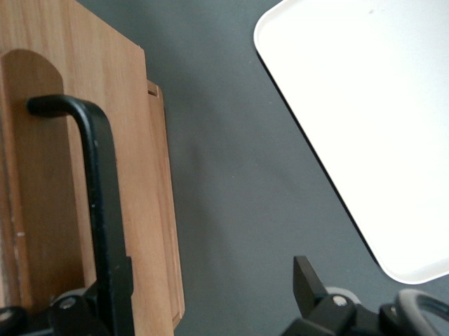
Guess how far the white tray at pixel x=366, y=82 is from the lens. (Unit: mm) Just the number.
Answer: 329
